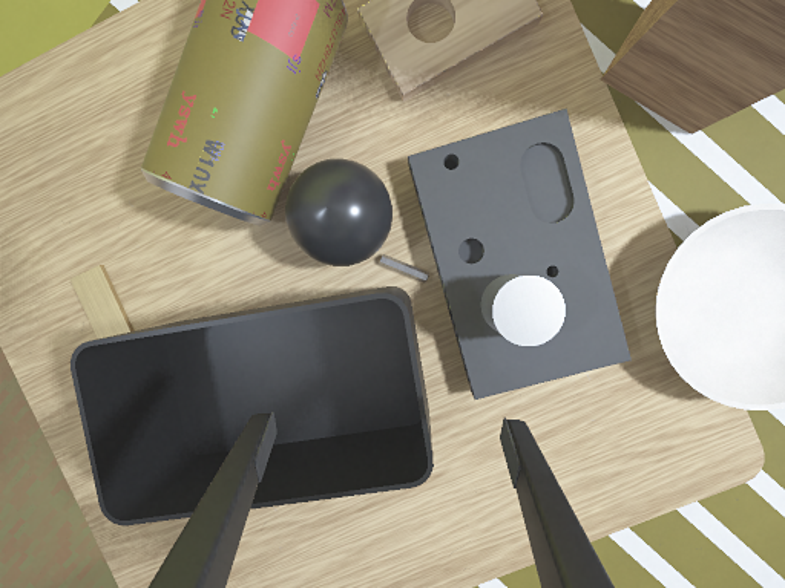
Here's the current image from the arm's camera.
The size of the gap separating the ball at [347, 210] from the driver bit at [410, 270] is 1.0 centimetres.
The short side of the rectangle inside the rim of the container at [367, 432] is 8.4 centimetres.
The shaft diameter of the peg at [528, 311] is 3.4 centimetres.
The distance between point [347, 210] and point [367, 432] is 13.8 centimetres.
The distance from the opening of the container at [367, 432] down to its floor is 6.8 centimetres.
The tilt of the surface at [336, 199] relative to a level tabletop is 10°.
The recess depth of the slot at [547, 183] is 0.4 centimetres.
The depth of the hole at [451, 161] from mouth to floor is 1.3 centimetres.
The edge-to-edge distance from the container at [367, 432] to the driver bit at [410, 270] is 0.8 centimetres.
